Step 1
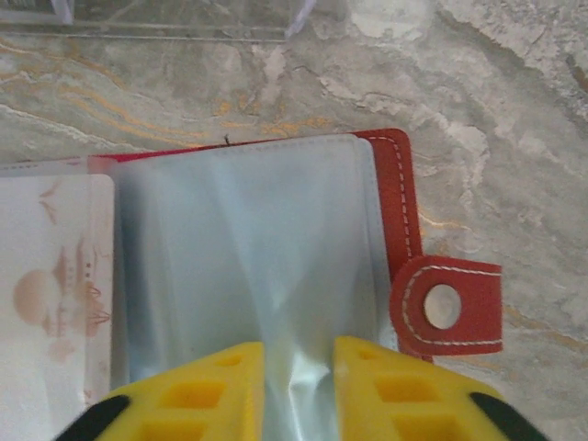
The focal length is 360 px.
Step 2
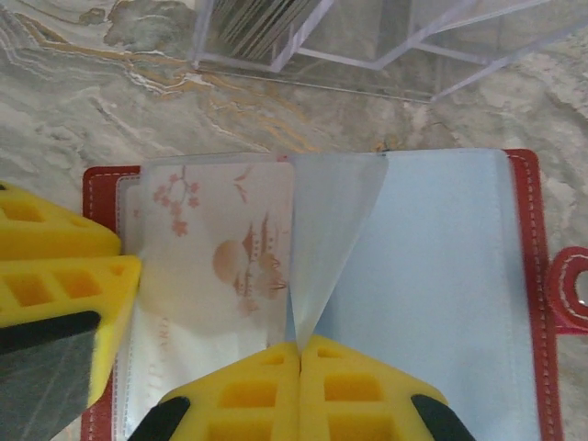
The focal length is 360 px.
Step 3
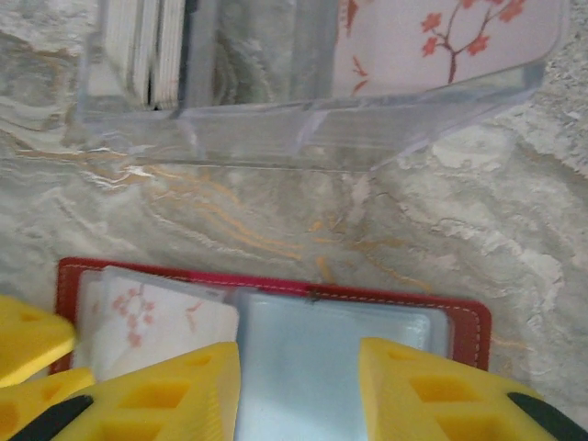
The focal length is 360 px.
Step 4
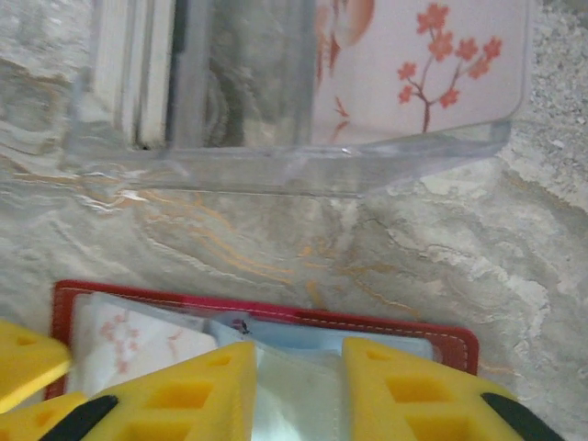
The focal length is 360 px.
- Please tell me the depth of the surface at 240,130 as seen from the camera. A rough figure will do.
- 13 cm
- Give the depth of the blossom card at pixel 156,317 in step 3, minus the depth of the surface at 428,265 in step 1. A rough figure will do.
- 3 cm
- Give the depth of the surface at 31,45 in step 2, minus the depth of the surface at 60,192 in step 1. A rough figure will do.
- 5 cm
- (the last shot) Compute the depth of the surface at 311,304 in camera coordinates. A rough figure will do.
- 13 cm
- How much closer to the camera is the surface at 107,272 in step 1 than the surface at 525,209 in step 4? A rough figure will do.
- 3 cm
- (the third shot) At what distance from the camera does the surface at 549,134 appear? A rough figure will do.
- 11 cm
